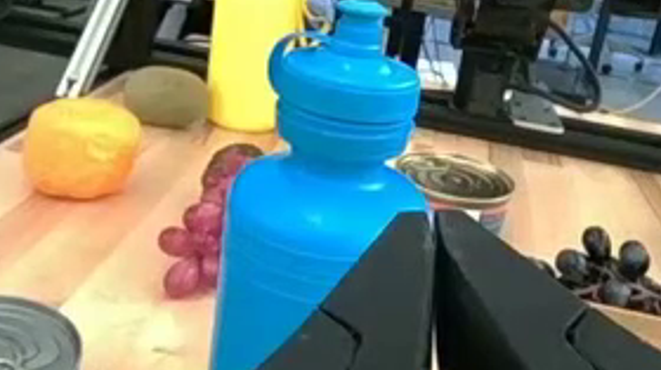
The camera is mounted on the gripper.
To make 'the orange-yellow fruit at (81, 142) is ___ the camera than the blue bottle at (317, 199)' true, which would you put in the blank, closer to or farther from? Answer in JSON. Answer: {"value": "farther from"}
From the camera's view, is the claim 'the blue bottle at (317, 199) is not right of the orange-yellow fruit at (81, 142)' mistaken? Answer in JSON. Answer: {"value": "yes"}
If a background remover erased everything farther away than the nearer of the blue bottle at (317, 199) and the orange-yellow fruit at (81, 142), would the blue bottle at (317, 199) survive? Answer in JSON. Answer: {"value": "yes"}
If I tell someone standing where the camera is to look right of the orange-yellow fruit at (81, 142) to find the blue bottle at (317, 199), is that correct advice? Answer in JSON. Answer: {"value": "yes"}
